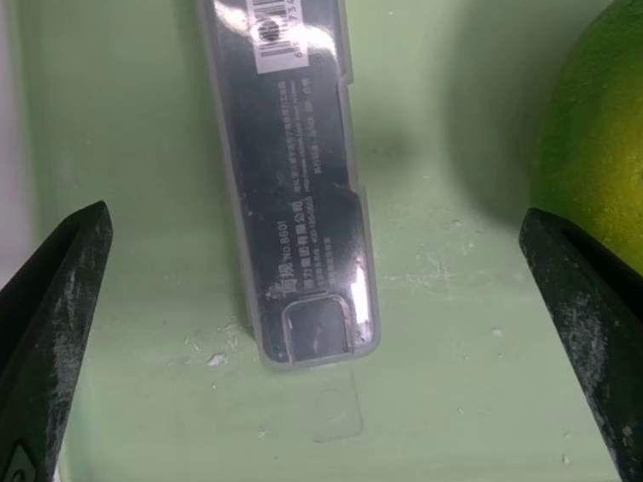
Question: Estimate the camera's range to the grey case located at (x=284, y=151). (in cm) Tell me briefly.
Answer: The distance from the camera to the grey case located at (x=284, y=151) is 14.3 cm.

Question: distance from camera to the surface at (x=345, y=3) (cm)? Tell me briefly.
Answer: Looking through the camera, the surface at (x=345, y=3) is about 13.9 cm away.

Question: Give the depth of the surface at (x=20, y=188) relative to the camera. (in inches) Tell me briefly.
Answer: The camera is separated from the surface at (x=20, y=188) by 5.8 in.

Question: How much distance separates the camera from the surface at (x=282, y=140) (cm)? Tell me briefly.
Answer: The surface at (x=282, y=140) lies at roughly 14.2 cm from the camera.

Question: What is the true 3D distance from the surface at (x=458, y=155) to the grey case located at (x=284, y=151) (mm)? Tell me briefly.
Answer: distance from the surface at (x=458, y=155) to the grey case located at (x=284, y=151) is roughly 55 mm

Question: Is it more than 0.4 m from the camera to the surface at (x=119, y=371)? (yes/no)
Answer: No.

